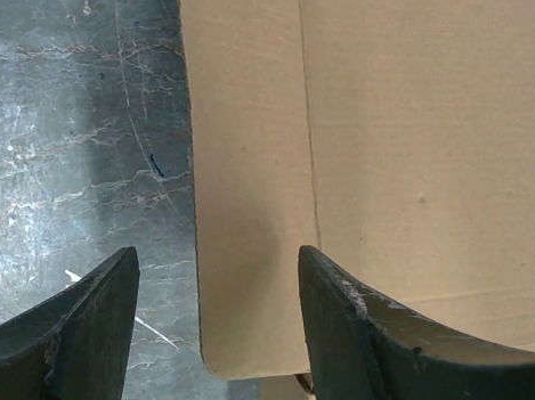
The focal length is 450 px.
Q: The gripper needs to line up with the cardboard at pixel [383, 84]; what side-to-side move does that take? Measure in cm. Return JSON. Count right as positive.
A: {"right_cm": 7.2}
Q: how far ahead along the gripper direction is the cardboard at pixel [383, 84]
Measure in cm. Return JSON.
A: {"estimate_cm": 7.4}
